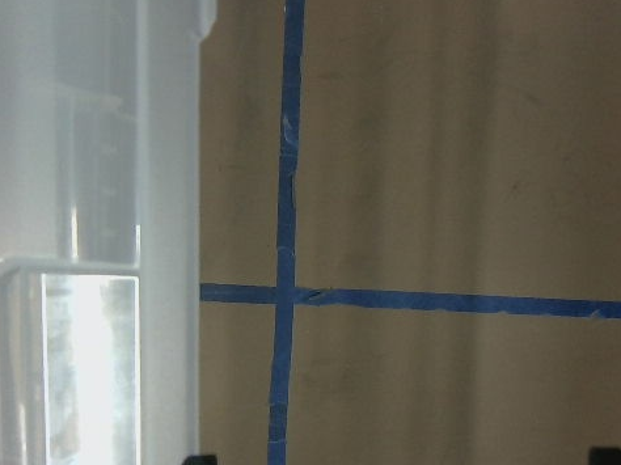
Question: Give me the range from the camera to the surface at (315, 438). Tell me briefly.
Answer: About 34.4 cm from the camera.

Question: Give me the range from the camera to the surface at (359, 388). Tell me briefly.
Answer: About 34.0 cm from the camera.

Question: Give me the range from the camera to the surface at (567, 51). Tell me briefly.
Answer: About 31.8 cm from the camera.

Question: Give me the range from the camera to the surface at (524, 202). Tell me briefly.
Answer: About 32.7 cm from the camera.

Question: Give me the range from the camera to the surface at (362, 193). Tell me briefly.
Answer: About 32.9 cm from the camera.

